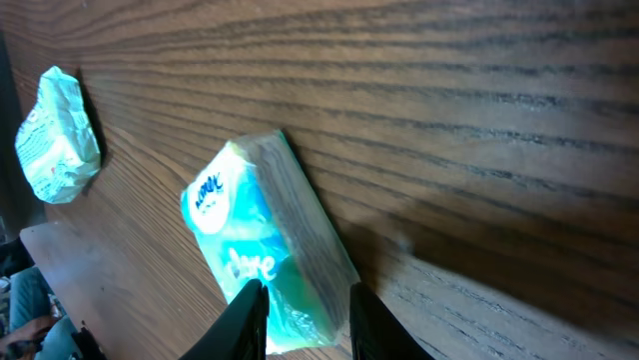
Between the spot at <292, 298> and the spot at <544, 17>, which is at greater depth? Tell me briefly.
=> The spot at <292, 298>.
Could you estimate how far the spot at <504, 154> is from the camera? Tell me briefly.
=> About 3.2 inches.
What's the depth of the spot at <376, 212> in this frame? Tell me briefly.
=> I'd estimate 4.3 inches.
The spot at <226, 156> — depth? Tell me briefly.
=> Its depth is about 4.3 inches.
